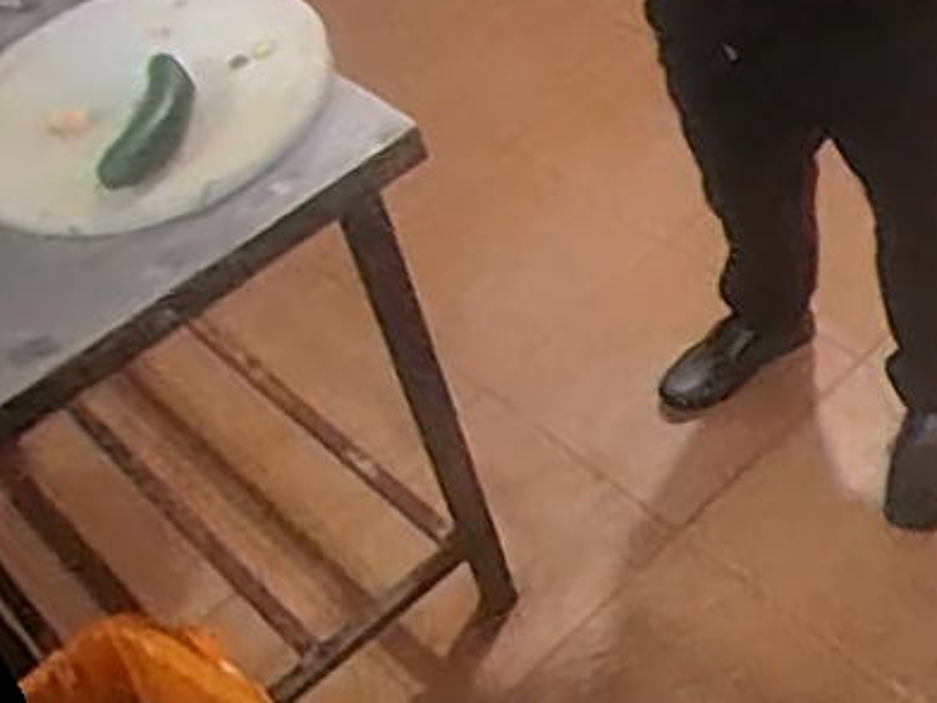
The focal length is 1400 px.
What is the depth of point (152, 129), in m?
1.30
